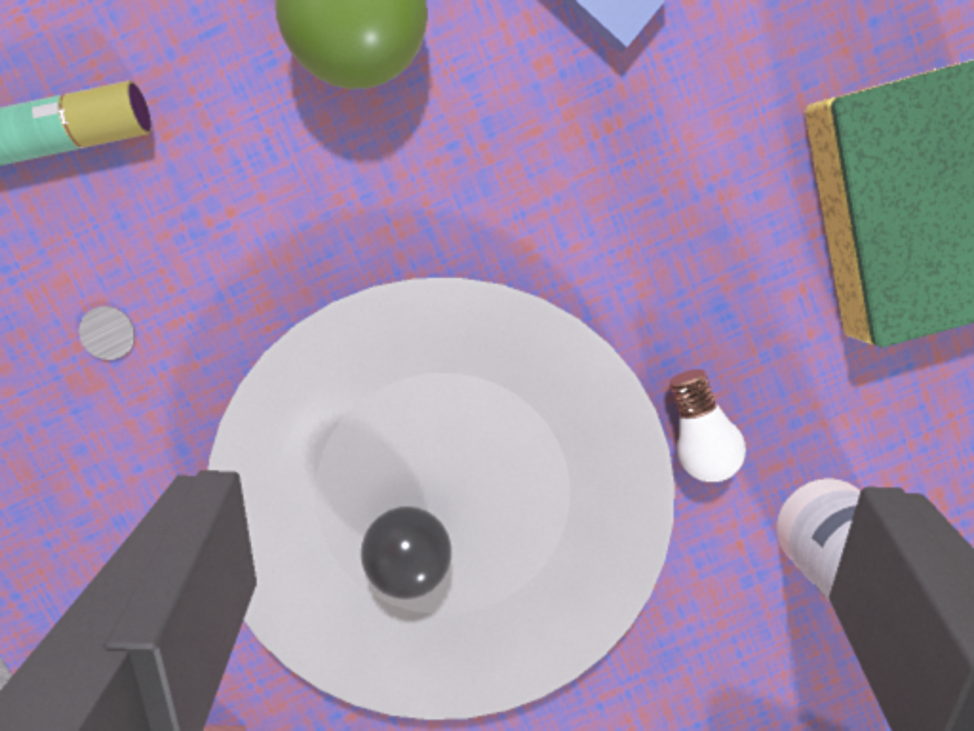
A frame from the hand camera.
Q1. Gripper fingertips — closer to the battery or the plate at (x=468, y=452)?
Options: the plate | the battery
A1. the plate

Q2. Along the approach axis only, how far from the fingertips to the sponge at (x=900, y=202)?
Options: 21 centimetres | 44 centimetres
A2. 21 centimetres

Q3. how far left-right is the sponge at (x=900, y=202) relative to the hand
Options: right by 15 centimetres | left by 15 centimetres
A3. right by 15 centimetres

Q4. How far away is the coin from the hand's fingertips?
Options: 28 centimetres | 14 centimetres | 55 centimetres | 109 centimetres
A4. 28 centimetres

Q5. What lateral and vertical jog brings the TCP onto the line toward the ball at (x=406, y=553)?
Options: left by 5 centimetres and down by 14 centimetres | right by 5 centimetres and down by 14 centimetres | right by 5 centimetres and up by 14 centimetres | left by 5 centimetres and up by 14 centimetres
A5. left by 5 centimetres and down by 14 centimetres

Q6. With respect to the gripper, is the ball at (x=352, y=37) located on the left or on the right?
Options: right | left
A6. left

